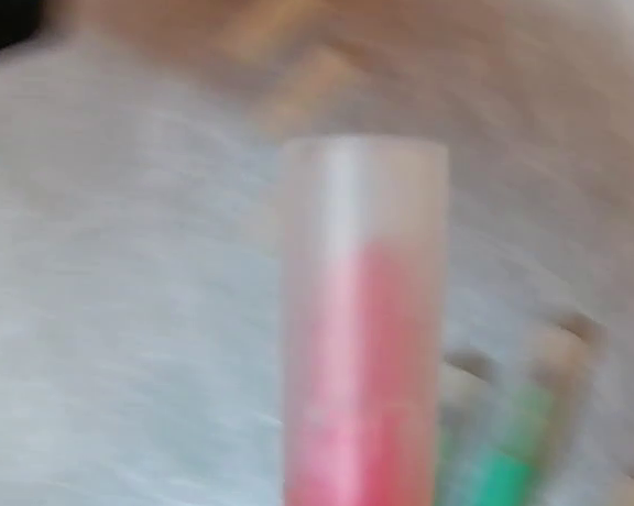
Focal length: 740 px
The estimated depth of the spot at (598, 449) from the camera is 184 millimetres.
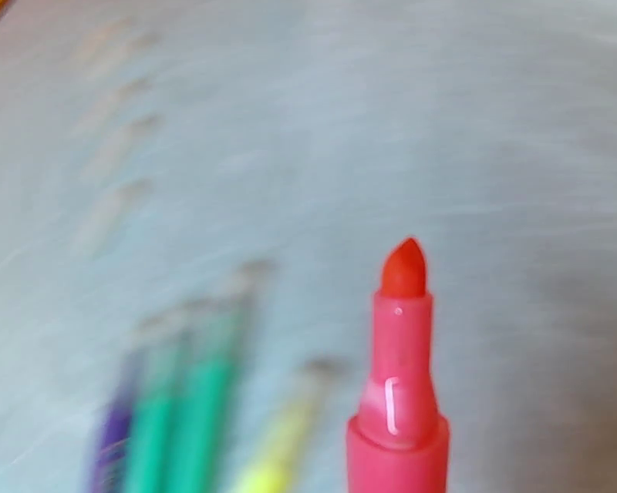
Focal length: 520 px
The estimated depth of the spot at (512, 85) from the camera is 196 millimetres.
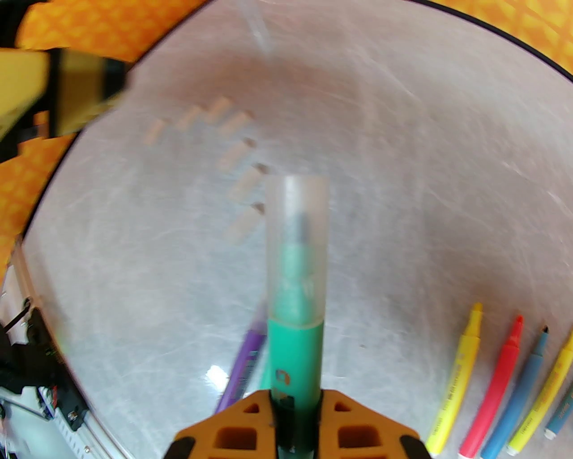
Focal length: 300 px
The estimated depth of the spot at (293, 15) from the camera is 349 millimetres.
